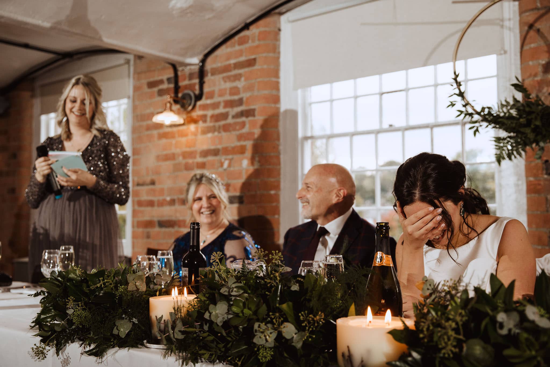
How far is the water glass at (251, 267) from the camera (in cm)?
98.0
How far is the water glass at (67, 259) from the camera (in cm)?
179.3
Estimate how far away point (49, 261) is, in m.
1.727
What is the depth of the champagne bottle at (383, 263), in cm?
104.2
